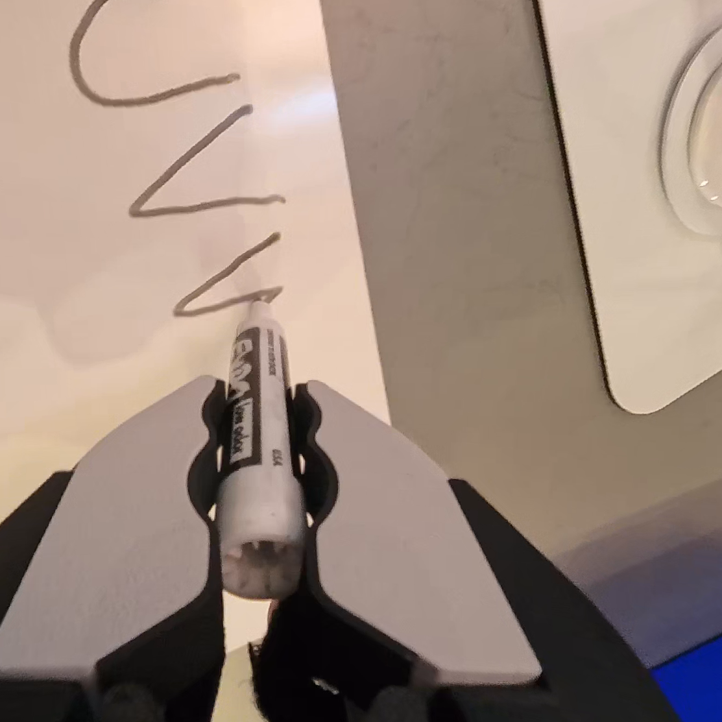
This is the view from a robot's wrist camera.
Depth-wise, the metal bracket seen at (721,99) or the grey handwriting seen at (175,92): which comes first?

the grey handwriting

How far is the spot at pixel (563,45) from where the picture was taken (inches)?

approx. 9.0 in

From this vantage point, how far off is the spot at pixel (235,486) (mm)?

approx. 92 mm

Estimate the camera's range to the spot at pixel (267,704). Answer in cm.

approx. 22.2 cm

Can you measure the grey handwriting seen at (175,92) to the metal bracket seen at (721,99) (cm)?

approx. 22.4 cm

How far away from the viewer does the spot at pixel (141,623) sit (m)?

approx. 0.060 m

